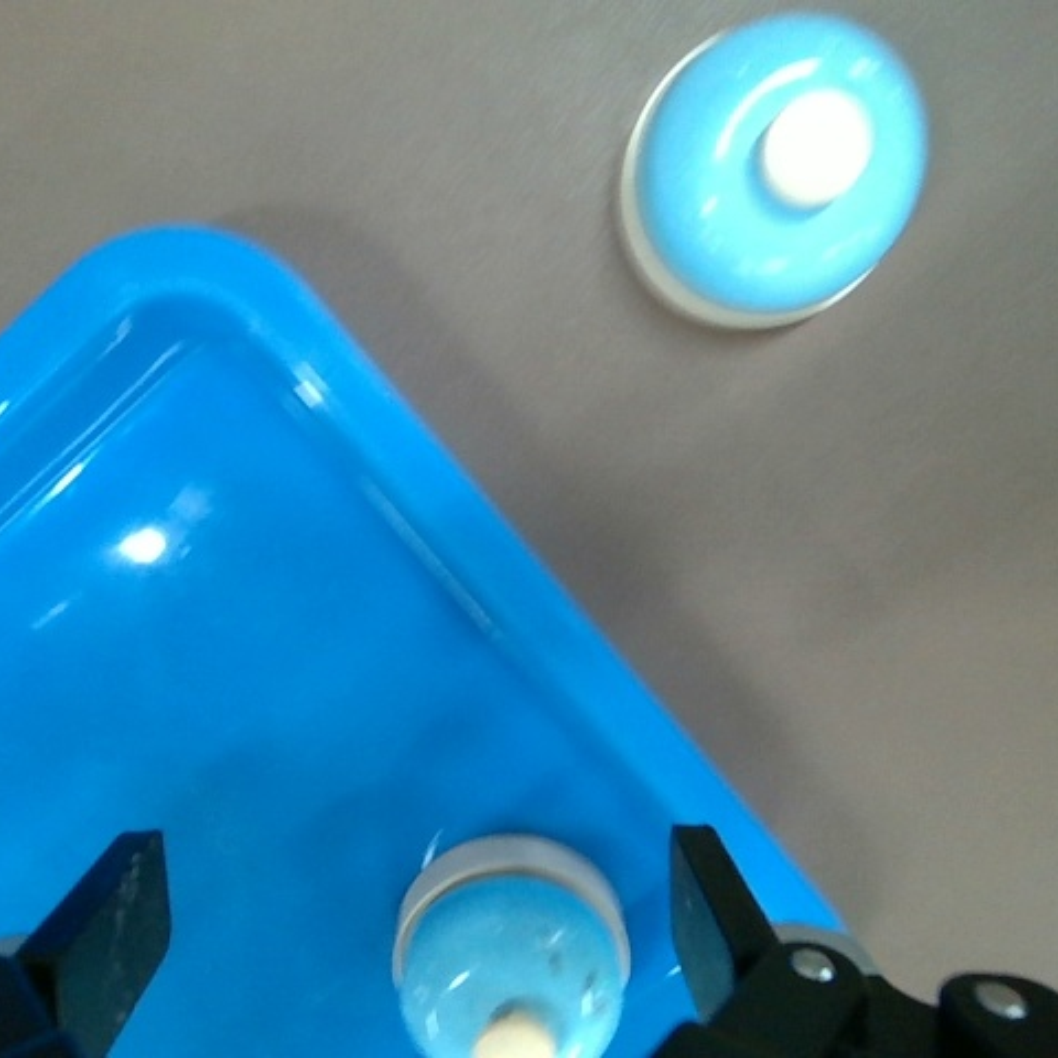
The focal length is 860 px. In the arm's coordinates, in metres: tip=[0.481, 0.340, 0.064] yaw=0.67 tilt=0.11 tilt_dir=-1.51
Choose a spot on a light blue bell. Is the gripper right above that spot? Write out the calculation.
Light blue bell: pixel (510, 942)
Where the gripper would land: (446, 708)
Error right in the picture ≈ 0.017 m
Error up in the picture ≈ -0.048 m
Picture right, in the arm's axes = (cos(yaw), sin(yaw)) = (cos(0.67), sin(0.67)) = (0.784, 0.621)
Picture up, in the arm's axes = (-sin(yaw), cos(yaw)) = (-0.621, 0.784)
Move = error right × picture right + error up × picture up = 0.017 × (0.784, 0.621) + (-0.048) × (-0.621, 0.784) = (0.043, -0.027) m
New position = tip + move = (0.481, 0.340) + (0.043, -0.027) = (0.524, 0.313) m
Distance to move = √(0.043² + (-0.027)²) = 0.051 m
Lined up (within 0.02 m)? 0.051 ≥ 0.02, so no
